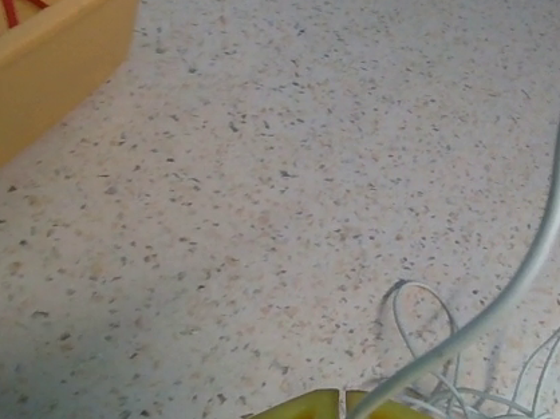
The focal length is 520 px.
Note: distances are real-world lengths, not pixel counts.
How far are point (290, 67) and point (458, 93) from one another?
0.11 m

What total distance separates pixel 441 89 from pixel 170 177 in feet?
0.56

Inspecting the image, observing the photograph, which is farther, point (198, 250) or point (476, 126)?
point (476, 126)

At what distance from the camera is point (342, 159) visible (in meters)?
0.25

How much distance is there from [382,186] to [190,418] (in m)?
0.13

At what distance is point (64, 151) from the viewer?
0.21 metres

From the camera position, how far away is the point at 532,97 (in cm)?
32.6

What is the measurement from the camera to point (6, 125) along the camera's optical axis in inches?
6.72

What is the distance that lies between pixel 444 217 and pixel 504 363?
0.07m

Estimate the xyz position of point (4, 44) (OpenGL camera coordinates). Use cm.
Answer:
(-7.0, 4.2, -14.3)

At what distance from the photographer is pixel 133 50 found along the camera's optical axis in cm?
24.7

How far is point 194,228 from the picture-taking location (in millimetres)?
205

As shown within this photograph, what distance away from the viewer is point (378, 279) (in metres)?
0.21

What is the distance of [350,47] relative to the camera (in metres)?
0.30

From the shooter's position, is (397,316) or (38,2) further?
(38,2)

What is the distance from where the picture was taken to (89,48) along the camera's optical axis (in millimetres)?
186

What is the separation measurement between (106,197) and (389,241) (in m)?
0.12

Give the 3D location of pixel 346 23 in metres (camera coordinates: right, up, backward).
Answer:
(0.039, 0.109, -0.308)

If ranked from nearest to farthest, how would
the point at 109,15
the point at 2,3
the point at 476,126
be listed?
the point at 109,15 < the point at 2,3 < the point at 476,126

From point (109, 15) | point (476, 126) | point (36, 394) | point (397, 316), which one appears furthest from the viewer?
point (476, 126)

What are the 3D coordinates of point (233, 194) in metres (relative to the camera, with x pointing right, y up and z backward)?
(-0.019, 0.006, -0.218)

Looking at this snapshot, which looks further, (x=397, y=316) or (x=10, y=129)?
(x=397, y=316)
